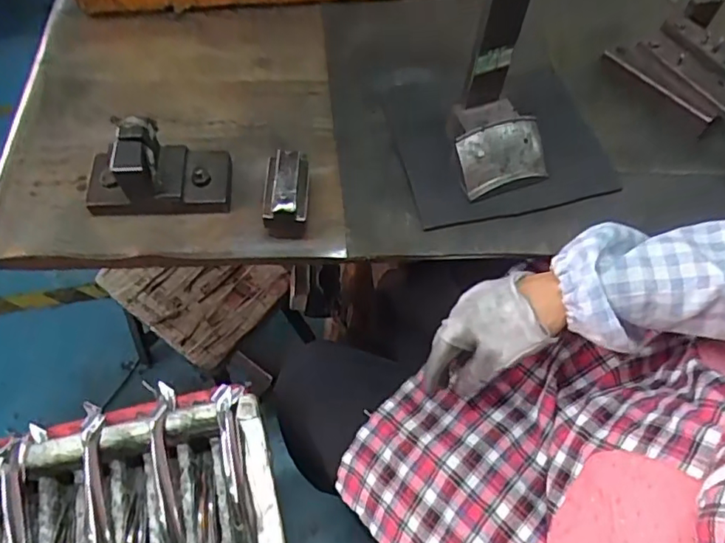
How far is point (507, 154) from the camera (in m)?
0.555
